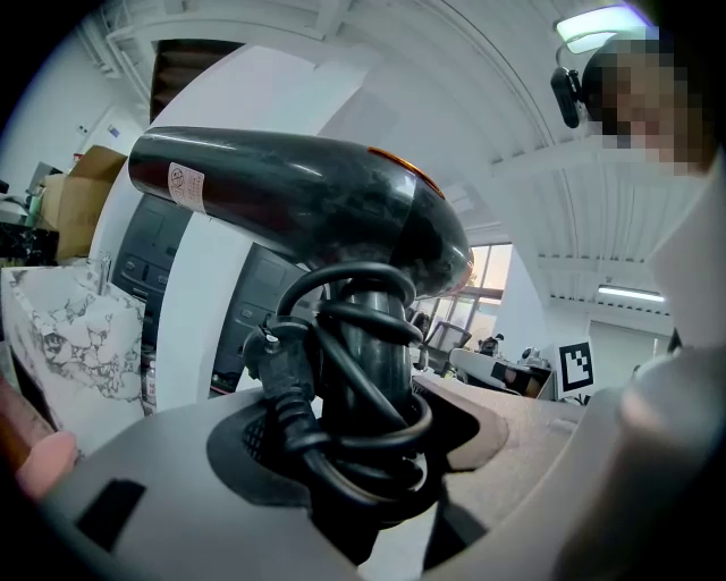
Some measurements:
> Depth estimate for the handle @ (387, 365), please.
Roughly 7.6 cm from the viewpoint.
